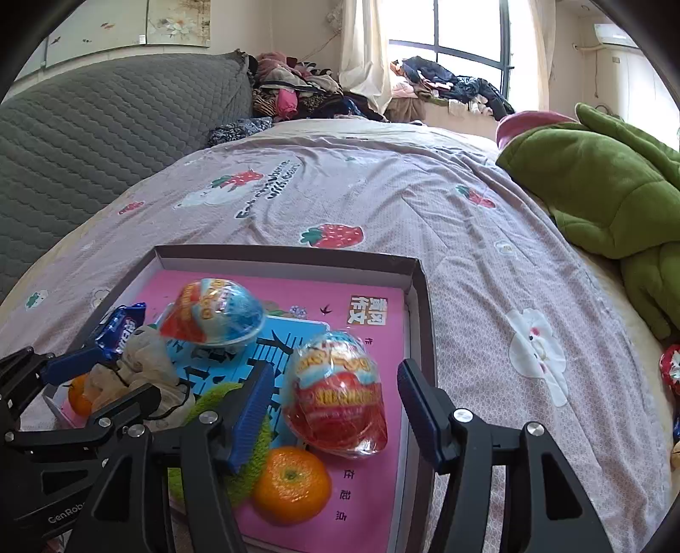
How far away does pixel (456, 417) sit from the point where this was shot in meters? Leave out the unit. 0.072
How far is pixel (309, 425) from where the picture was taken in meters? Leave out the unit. 0.110
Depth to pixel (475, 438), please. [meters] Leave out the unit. 0.062
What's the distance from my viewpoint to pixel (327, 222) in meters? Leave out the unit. 0.327
